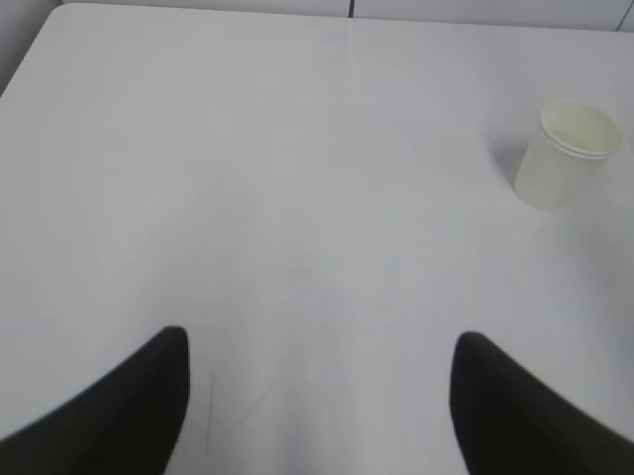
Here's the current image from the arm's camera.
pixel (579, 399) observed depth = 14in
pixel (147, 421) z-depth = 3in
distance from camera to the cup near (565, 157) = 16in
